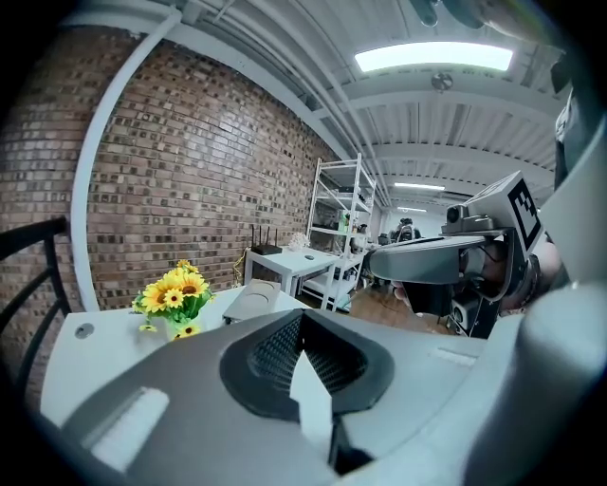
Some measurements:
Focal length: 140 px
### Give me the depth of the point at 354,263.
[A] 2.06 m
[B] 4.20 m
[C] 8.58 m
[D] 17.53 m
[A]

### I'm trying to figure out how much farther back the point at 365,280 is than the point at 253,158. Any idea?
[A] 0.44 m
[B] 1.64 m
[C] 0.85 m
[B]

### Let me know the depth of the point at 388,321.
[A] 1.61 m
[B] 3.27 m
[A]

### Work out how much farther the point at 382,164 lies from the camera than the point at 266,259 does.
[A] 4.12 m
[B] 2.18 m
[B]

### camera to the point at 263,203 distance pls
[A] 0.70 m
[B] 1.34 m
[B]

